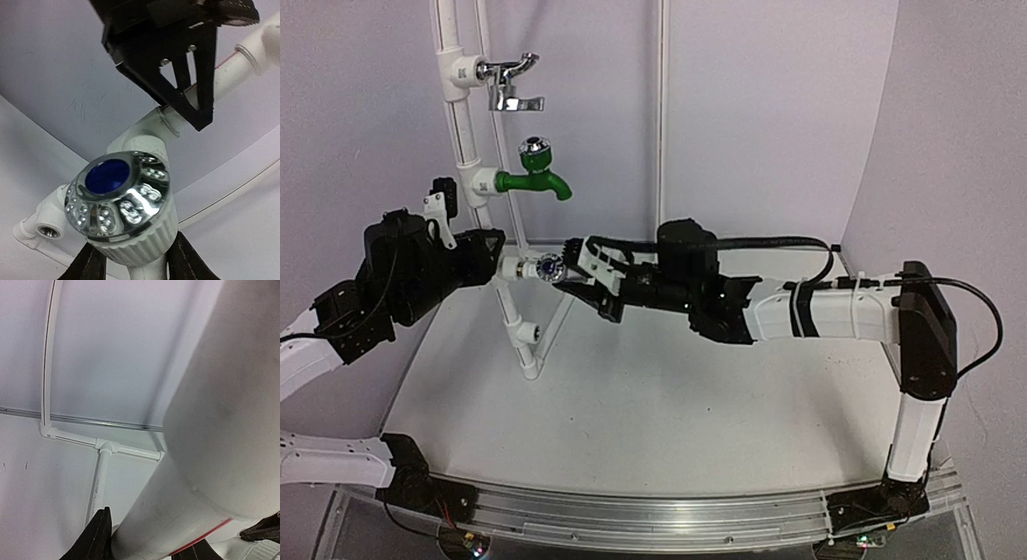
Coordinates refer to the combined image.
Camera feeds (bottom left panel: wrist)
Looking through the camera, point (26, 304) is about 16.0 inches away.
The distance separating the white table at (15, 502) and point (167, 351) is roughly 22.5 inches.
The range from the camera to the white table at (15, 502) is 14.5 inches.
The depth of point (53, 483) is 17.3 inches.
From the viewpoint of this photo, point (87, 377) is 22.8 inches away.
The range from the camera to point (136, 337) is 20.7 inches.
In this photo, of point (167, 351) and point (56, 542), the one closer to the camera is point (56, 542).
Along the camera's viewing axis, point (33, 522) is 13.8 inches out.
